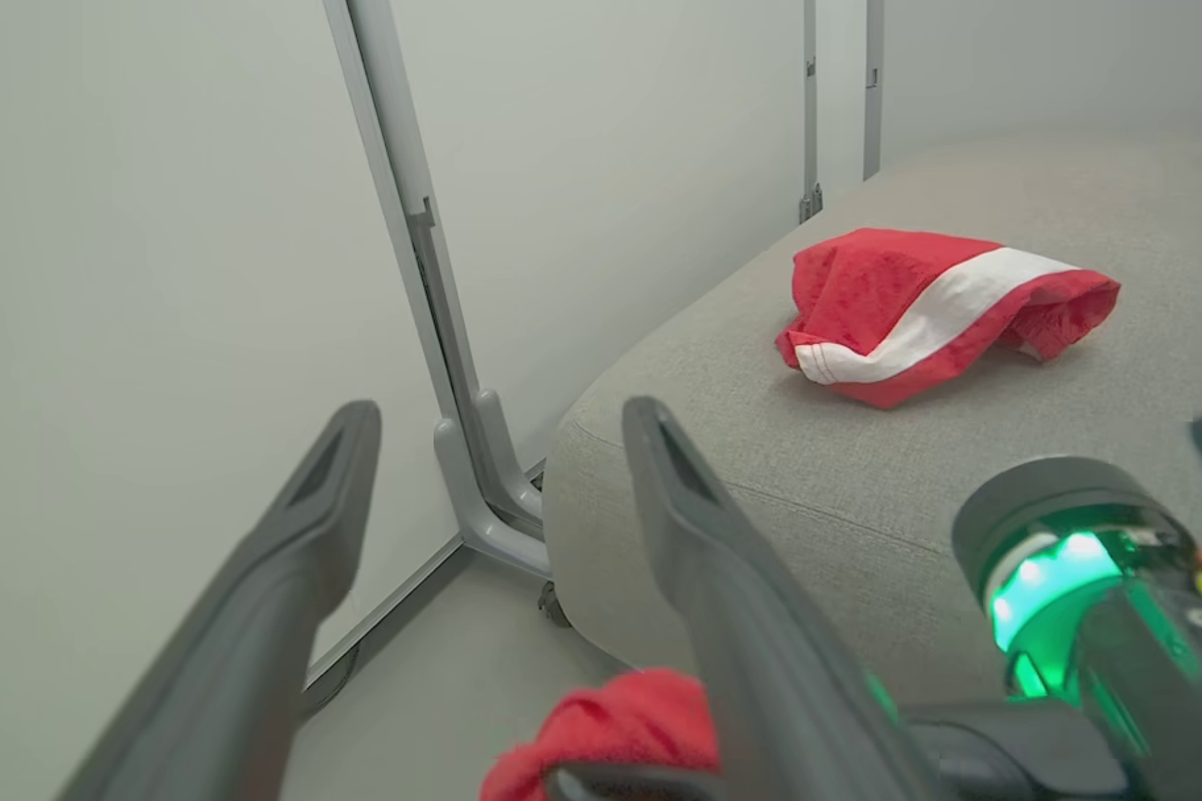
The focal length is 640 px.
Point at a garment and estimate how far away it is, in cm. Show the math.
Pixel: (907, 295)
Opposite edges: (937, 383), (959, 237)
Size in pixels = √((959 - 937)² + (383 - 237)²) = 148 px
Real size ≈ 10.2 cm
Distance from the camera = focal length · real size / size in pixels = 640 · 10.2 / 148 = 44.1 cm
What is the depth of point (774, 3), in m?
1.239
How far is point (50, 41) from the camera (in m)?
0.448
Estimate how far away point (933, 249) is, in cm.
43.1
